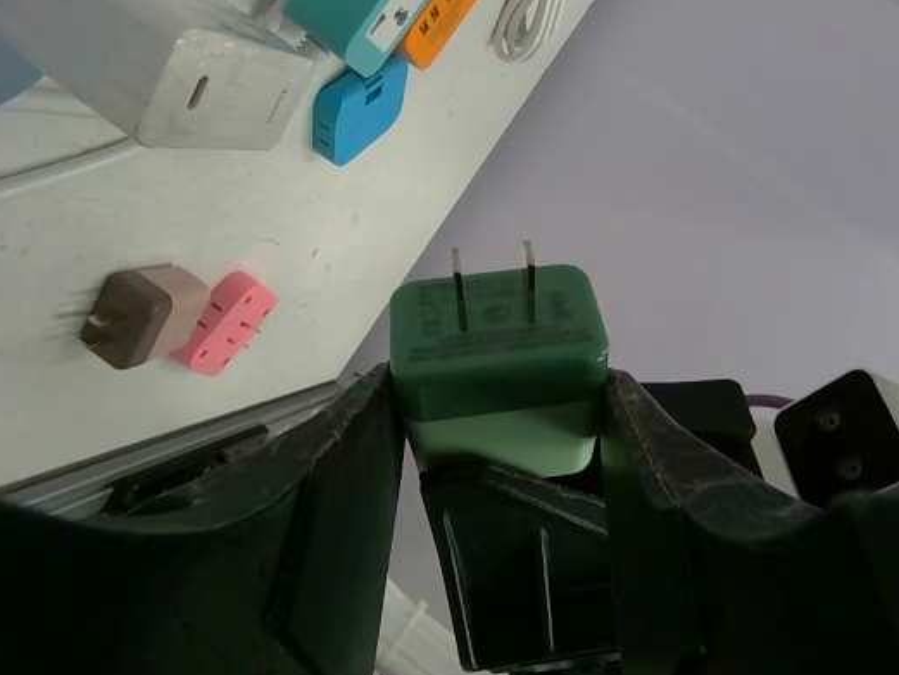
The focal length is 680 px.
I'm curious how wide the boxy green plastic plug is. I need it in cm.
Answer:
4
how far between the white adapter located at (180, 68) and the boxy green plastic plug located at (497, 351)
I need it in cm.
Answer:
9
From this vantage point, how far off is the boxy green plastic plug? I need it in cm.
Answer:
13
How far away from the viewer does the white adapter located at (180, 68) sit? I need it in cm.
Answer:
14
